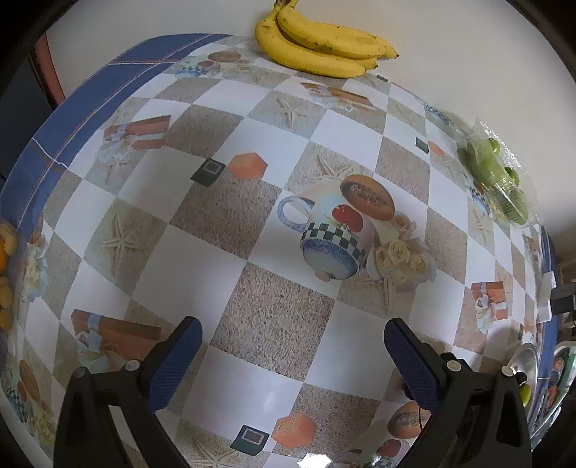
- Euclidean distance the surface at <237, 270> to the surface at <423, 334>: 6.1 inches
- the surface at <423, 334> distance from lens: 5.9 inches
- the surface at <236, 220> camera distance: 5.9 inches
- the surface at <336, 72> depth: 8.5 inches
- the surface at <237, 270> depth value: 5.6 inches
